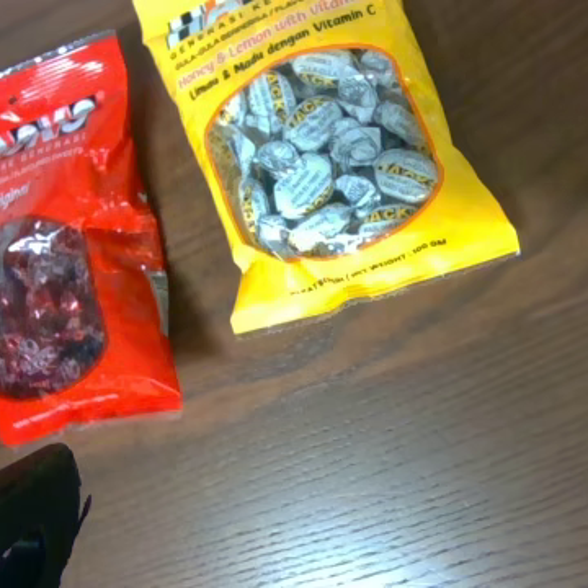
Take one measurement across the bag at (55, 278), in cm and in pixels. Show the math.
Actual span: about 16.1 cm
Endpoints: (11, 70), (86, 421)
Span in pixels = sqrt((86 - 11)^2 + (421 - 70)^2) = 359 px
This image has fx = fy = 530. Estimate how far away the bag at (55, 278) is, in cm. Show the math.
Depth = focal length * actual span / span in pixels = 530 * 16.1 / 359 = 23.8 cm
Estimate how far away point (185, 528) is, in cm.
23.7
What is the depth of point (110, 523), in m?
0.25
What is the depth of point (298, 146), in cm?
20.1
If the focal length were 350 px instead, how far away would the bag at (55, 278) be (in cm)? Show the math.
Depth = focal length * actual span / span in pixels = 350 * 16.1 / 359 = 15.7 cm
